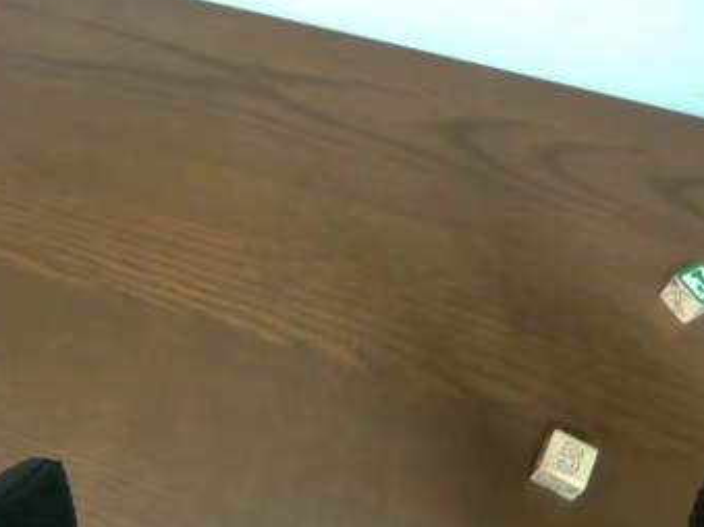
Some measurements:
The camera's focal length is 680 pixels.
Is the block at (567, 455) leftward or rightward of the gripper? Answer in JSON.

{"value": "right"}

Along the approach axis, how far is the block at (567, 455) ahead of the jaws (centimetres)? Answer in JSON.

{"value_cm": 25.8}

